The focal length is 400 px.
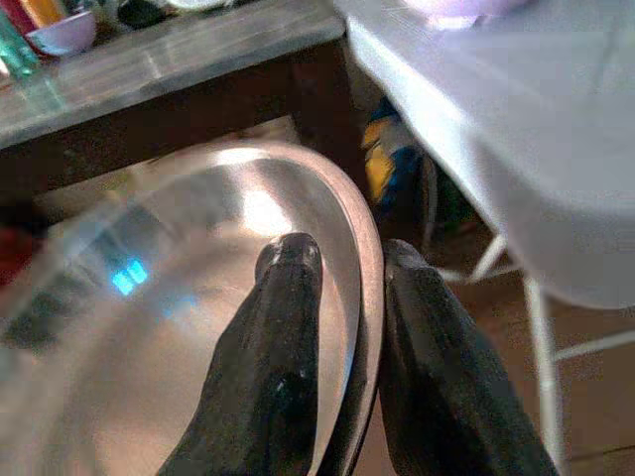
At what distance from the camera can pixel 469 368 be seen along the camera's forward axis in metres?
0.061

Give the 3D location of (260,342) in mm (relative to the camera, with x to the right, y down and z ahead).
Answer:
(-9, 18, 64)

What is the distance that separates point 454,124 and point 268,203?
0.349 ft

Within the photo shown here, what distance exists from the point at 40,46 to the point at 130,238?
35.68 inches

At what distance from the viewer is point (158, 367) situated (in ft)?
0.516

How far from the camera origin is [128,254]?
0.599 ft

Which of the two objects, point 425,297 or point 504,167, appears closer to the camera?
point 425,297

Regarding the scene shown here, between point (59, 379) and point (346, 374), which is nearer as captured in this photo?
point (346, 374)

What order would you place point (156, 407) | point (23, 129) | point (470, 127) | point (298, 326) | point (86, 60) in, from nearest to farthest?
1. point (298, 326)
2. point (156, 407)
3. point (470, 127)
4. point (23, 129)
5. point (86, 60)

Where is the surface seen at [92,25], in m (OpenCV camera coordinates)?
(-0.483, -0.447, 0.862)

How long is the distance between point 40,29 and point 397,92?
0.908 meters

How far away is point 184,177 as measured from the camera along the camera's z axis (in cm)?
17.3

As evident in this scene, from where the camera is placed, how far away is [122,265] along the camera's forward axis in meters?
0.183

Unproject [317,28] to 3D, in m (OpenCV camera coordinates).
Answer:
(0.000, -0.237, 0.463)

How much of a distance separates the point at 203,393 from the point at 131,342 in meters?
0.126

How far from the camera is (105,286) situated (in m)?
0.182

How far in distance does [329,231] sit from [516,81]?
0.498ft

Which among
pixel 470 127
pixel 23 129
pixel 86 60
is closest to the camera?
pixel 470 127

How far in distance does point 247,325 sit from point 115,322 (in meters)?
0.137

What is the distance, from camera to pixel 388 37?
34.9 centimetres

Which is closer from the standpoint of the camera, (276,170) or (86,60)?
(276,170)

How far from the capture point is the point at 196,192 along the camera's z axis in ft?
0.575

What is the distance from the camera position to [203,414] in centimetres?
5.9
